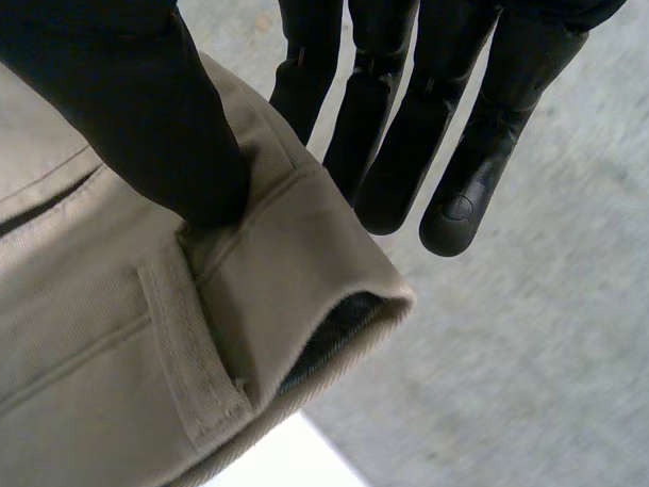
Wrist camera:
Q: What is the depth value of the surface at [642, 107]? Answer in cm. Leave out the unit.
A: 55.5
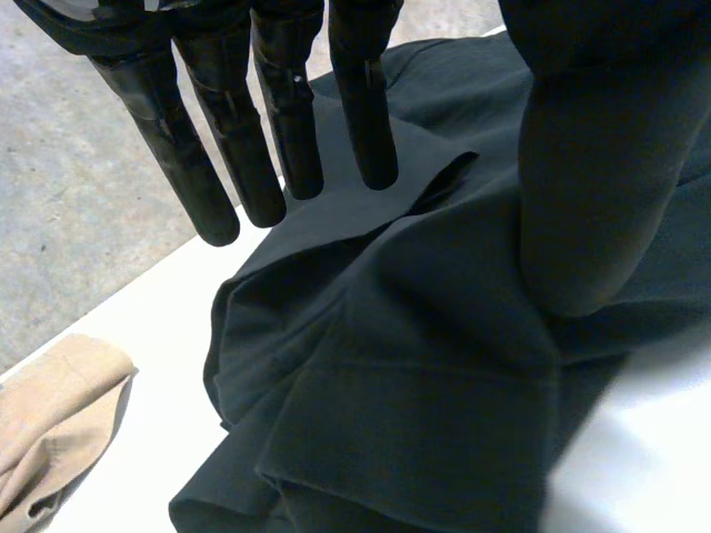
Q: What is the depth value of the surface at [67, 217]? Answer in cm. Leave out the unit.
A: 56.0
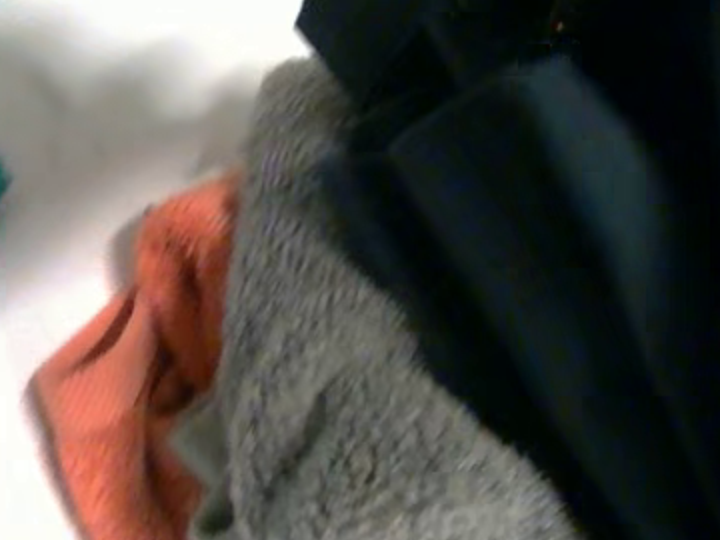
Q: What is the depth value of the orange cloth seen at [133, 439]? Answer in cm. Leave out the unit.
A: 18.9
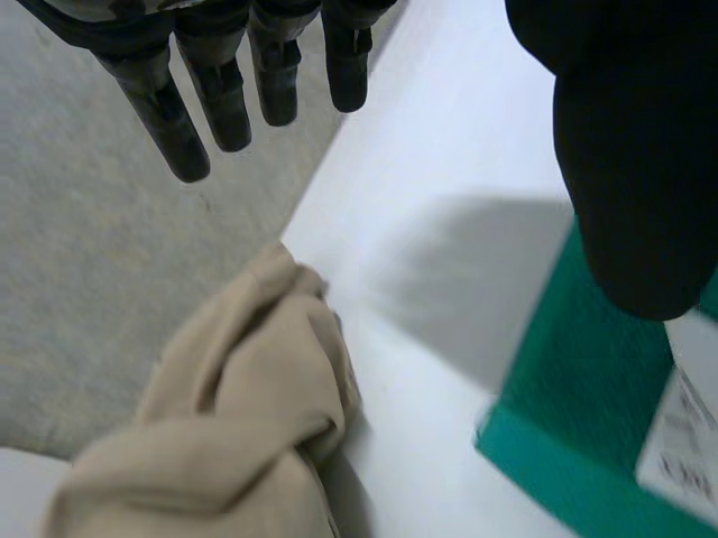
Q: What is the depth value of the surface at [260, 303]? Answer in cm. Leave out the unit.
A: 29.1
